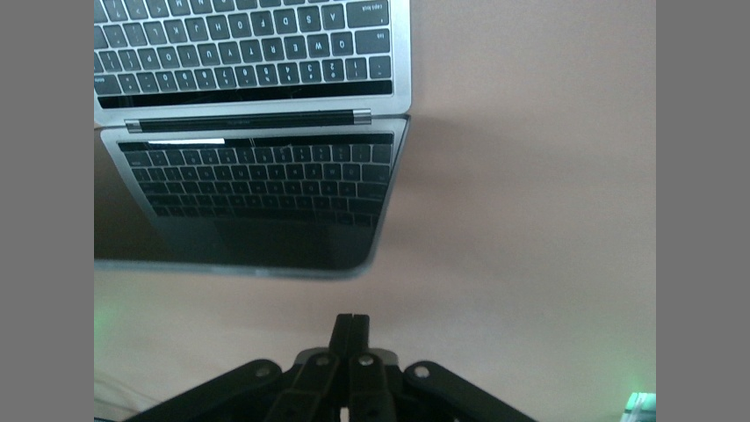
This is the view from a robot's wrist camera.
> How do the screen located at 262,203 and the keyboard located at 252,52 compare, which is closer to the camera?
The screen.
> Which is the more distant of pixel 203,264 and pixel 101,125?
Pixel 101,125.
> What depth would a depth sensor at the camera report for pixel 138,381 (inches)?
20.9 in.
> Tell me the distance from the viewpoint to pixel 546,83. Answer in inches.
10.1 in.
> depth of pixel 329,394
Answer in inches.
4.0 in.
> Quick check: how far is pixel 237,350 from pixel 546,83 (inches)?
18.6 in.
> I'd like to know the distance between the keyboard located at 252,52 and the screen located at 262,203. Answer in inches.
6.5 in.
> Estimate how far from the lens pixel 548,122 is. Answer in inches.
10.6 in.
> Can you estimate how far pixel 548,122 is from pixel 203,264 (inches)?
10.4 in.
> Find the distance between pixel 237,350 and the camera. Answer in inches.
18.0 in.
